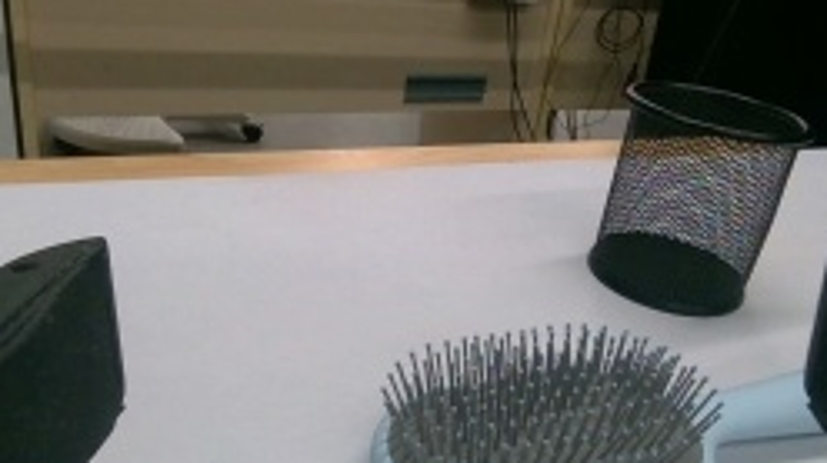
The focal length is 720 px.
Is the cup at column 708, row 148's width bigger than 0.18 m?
No
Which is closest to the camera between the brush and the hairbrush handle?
The brush
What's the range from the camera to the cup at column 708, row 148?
~0.327 m
